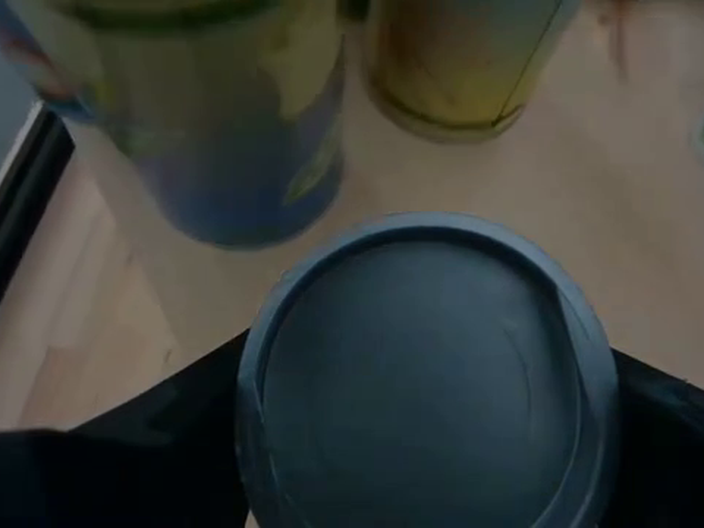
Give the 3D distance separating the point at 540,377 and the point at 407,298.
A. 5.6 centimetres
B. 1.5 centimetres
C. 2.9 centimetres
C

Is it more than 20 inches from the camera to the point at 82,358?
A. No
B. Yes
A

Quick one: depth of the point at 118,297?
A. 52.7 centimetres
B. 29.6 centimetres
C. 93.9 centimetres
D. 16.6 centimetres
B

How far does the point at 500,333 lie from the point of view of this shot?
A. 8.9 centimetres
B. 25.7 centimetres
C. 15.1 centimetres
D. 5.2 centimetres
A

